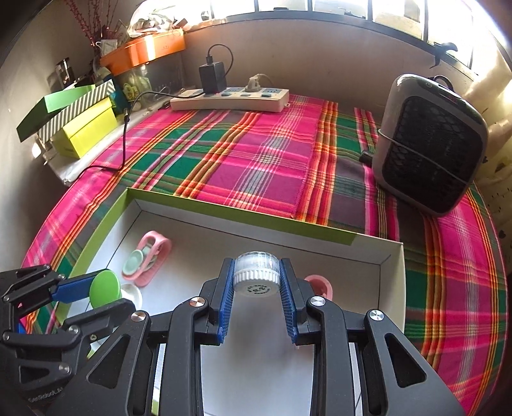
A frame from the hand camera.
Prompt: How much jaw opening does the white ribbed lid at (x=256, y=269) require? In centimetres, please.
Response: 2.5

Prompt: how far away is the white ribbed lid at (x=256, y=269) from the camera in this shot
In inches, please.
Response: 4.0

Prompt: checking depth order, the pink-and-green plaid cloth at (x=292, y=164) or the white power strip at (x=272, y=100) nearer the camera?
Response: pink-and-green plaid cloth

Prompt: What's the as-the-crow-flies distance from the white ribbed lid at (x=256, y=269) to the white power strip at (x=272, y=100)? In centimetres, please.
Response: 29.7

